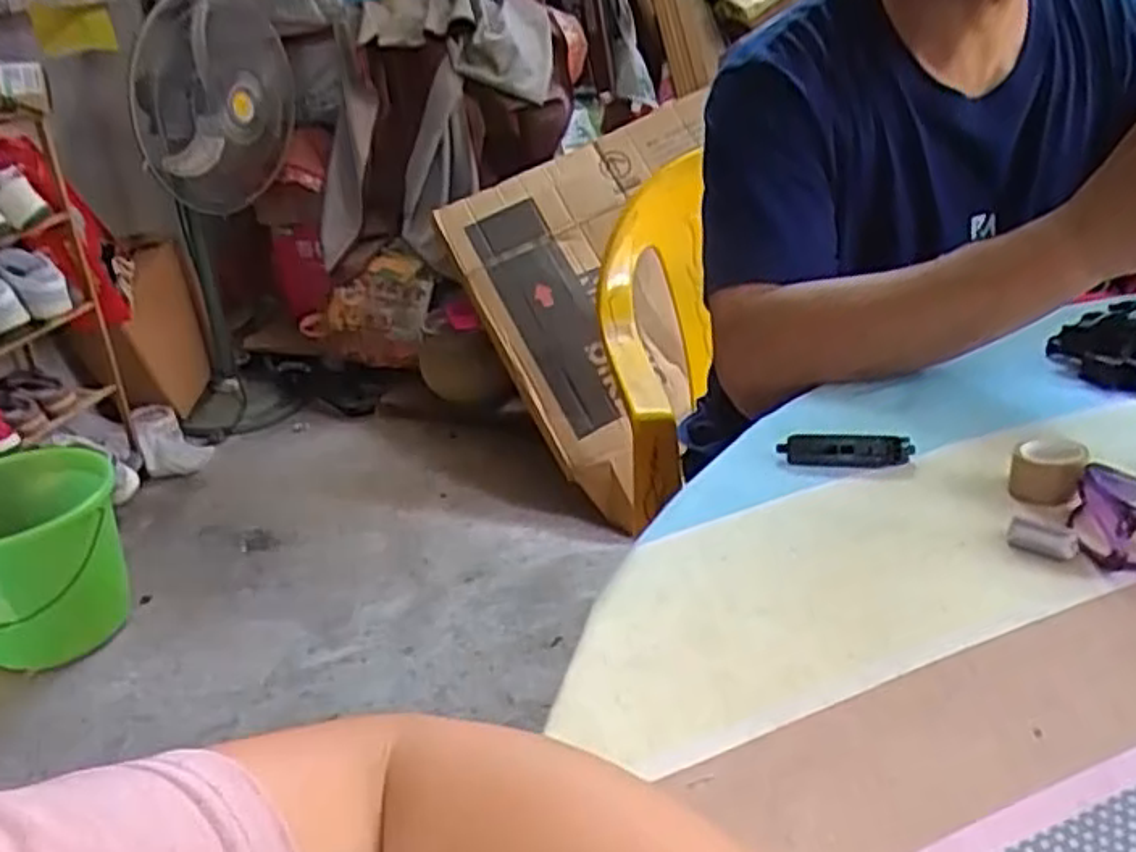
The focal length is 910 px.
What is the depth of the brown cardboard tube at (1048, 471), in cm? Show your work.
Edge pixels: (1009, 468), (1085, 468)
True span ≈ 4.0 cm
Apparent span = 1085 - 1009 = 76 px
Depth = focal length · true span / apparent span = 910 · 4.0 / 76 = 47.9 cm
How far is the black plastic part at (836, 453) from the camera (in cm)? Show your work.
Edge pixels: (776, 451), (914, 451)
True span ≈ 8.1 cm
Apparent span = 914 - 776 = 138 px
Depth = focal length · true span / apparent span = 910 · 8.1 / 138 = 53.4 cm
